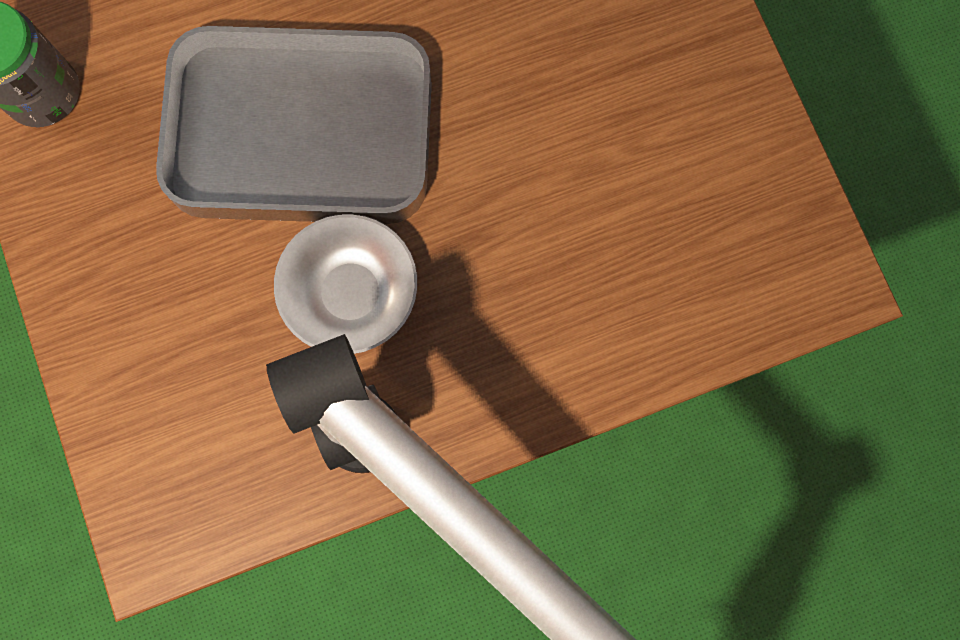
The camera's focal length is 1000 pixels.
1. How far from the bowl at pixel (345, 282) is the tray at pixel (295, 124)?
19.2 cm
2. How far from the spot at pixel (356, 114) is the spot at pixel (261, 503)?
44.0 cm
3. How far from the spot at pixel (410, 137) is the spot at pixel (619, 599)?
94.4 cm
4. How far from the spot at pixel (499, 560) is the spot at pixel (168, 69)?
65.4 cm
5. What's the range from the camera to the bowl at pixel (345, 282)?
109.2 cm
6. What's the camera depth reading for the spot at pixel (394, 249)?
107.5 cm
